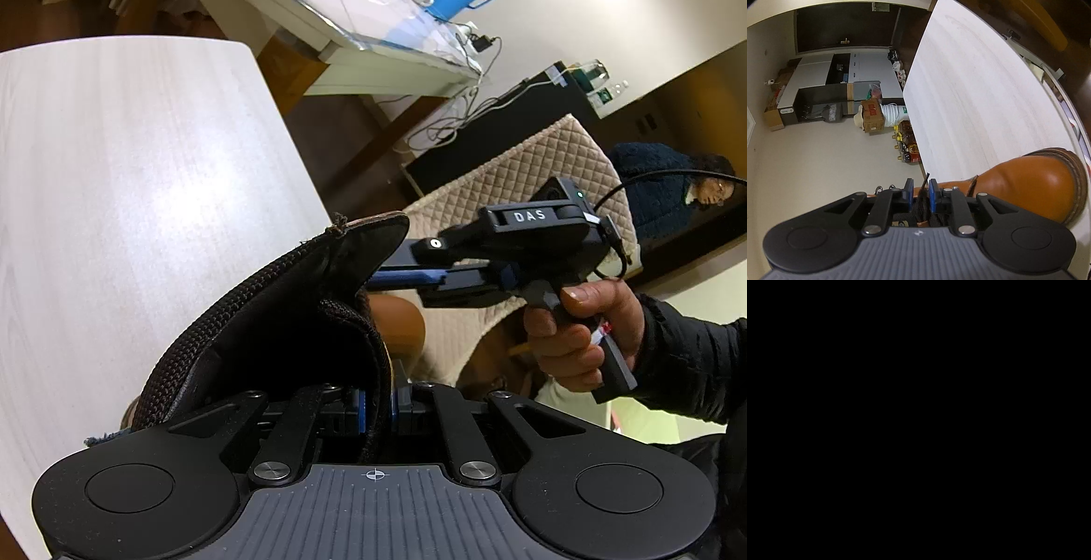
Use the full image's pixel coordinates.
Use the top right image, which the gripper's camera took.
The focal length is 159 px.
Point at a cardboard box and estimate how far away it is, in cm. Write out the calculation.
Pixel: (873, 117)
Opposite edges: (862, 117), (882, 113)
Size in pixels = √((882 - 862)² + (117 - 113)²) = 20 px
Physical size ≈ 26.6 cm
Distance from the camera = focal length × physical size / size in pixels = 159 × 26.6 / 20 = 211.5 cm
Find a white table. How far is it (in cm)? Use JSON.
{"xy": [973, 96], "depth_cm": 27.0}
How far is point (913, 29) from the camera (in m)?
1.916
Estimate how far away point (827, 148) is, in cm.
188.4
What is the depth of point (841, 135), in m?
2.060
